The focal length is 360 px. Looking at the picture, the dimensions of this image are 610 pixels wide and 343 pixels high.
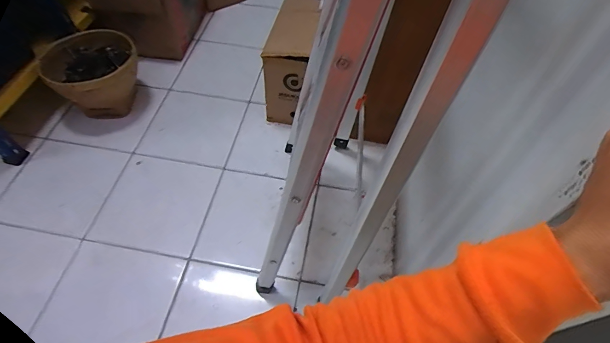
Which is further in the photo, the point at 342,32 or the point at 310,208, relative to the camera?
the point at 310,208

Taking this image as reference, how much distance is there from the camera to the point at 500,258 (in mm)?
233

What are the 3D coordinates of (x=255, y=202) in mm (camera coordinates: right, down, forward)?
(-146, 90, 1052)

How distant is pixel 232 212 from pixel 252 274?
0.197 metres

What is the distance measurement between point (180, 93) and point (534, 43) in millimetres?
1142

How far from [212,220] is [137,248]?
20.8 centimetres

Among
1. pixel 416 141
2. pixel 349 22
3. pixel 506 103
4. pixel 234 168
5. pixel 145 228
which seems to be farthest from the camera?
pixel 234 168

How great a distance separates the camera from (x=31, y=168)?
1082 mm

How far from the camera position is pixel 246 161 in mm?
1135

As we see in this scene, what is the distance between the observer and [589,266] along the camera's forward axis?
0.638ft

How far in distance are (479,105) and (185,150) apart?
86.8cm

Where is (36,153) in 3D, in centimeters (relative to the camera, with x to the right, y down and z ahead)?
(-81.5, -5.4, 108.4)

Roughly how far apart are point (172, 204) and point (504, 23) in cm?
91.9

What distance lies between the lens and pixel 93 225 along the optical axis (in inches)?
38.28

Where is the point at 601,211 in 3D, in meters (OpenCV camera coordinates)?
(0.161, 0.022, 0.195)

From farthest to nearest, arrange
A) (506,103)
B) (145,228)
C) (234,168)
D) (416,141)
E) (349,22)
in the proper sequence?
(234,168)
(145,228)
(506,103)
(416,141)
(349,22)

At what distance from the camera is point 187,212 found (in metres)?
1.043

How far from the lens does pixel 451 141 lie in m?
0.666

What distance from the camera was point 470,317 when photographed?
0.236m

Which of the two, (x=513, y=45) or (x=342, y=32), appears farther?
(x=513, y=45)

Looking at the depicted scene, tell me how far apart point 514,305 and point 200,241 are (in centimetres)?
88.8

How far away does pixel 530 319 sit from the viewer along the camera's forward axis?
0.214 metres
